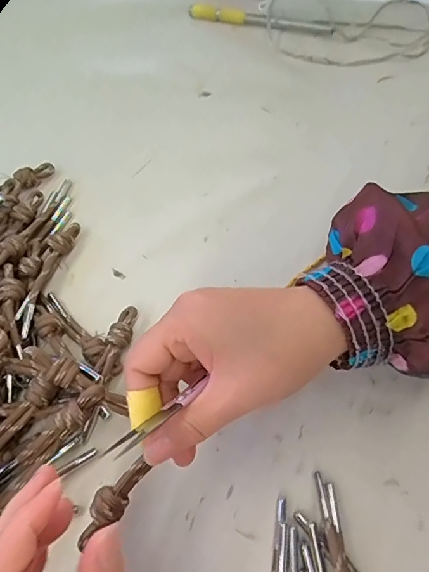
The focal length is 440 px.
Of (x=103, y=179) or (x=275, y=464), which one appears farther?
(x=103, y=179)

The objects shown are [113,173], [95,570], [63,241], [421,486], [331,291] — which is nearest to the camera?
[95,570]

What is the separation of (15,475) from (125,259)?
5.92 inches

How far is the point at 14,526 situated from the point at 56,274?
19.3 cm

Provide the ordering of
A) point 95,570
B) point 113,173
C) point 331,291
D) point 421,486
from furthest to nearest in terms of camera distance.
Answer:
point 113,173 → point 421,486 → point 331,291 → point 95,570

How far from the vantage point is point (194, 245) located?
33.2 centimetres

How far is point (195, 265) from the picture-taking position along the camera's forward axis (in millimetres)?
323

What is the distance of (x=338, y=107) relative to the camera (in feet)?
1.231

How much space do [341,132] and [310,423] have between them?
245 millimetres

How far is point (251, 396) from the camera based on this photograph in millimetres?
209

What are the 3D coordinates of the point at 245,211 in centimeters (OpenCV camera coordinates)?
(2.4, -5.8, 34.1)

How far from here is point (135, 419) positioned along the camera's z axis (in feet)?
0.743

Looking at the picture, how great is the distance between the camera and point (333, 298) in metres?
0.213

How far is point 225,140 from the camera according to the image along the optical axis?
37.5 centimetres

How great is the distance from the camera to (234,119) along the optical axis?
382 millimetres

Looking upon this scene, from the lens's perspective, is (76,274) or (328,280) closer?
(328,280)

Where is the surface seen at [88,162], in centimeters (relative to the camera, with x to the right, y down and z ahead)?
(-10.6, -10.5, 37.8)

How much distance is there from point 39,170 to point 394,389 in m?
0.315

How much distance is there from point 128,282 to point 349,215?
0.165m

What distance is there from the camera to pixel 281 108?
0.383 meters

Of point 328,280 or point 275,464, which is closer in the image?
point 328,280

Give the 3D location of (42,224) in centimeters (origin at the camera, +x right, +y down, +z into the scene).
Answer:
(-13.1, -4.8, 34.8)

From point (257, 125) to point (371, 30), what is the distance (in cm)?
15.9
